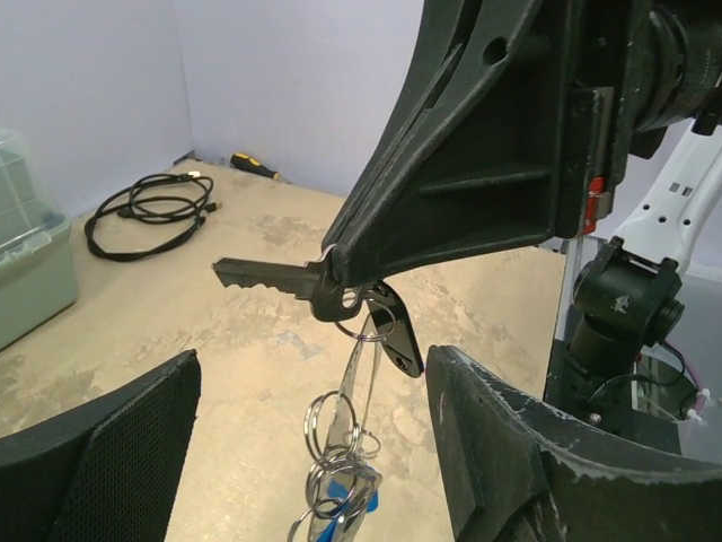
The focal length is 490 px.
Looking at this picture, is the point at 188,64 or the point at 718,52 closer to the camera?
the point at 718,52

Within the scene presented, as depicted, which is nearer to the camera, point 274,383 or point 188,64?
point 274,383

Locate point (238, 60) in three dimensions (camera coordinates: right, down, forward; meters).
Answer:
(-0.217, -0.371, 0.848)

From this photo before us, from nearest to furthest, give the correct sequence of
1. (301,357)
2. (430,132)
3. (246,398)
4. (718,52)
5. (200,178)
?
(430,132), (718,52), (246,398), (301,357), (200,178)

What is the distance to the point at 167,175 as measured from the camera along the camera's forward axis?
836 mm

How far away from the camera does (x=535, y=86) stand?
0.520 feet

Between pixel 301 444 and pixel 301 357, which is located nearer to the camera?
pixel 301 444

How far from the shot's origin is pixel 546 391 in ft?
1.683

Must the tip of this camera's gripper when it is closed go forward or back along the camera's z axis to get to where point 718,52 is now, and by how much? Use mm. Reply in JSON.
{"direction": "forward", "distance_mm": 65}

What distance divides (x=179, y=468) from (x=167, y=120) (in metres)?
0.907

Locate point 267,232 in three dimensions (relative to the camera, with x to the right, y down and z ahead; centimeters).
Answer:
(-14.3, -5.9, 73.6)

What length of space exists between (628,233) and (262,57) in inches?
25.59

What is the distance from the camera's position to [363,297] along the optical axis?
0.160 metres

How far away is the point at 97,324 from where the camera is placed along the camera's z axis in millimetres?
550

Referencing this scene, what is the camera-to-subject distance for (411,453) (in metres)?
0.443

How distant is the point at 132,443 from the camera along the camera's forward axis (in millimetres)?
89

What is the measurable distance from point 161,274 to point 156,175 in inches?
11.30

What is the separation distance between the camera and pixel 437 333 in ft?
1.884

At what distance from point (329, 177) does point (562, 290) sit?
0.453 meters

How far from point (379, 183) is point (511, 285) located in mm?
553

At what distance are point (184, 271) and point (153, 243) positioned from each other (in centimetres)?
9.0

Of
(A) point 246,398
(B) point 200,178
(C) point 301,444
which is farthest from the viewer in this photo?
(B) point 200,178

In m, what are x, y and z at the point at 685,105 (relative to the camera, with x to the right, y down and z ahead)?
(0.141, -0.072, 0.215)

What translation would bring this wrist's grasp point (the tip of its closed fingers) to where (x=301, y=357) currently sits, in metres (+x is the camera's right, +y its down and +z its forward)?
(-0.053, 0.069, 0.383)

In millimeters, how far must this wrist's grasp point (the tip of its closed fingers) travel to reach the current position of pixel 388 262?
35

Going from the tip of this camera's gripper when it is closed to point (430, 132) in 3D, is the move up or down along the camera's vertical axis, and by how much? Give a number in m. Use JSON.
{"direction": "up", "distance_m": 0.067}

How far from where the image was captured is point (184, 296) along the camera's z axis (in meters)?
0.600
